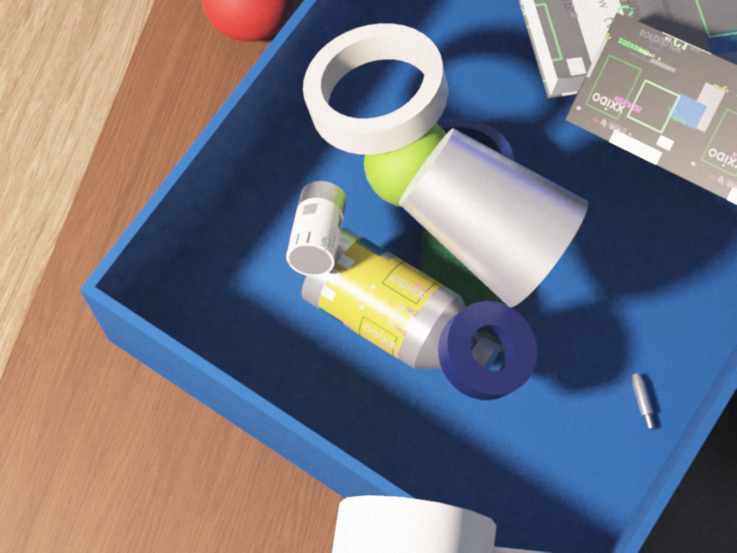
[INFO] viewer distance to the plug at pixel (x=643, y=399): 1045 millimetres
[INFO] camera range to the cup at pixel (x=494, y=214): 934 millimetres
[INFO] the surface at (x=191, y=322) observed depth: 1072 millimetres
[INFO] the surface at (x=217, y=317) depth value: 1073 millimetres
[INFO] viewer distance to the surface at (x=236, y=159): 1073 millimetres
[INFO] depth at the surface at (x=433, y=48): 1015 millimetres
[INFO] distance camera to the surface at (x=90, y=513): 1028 millimetres
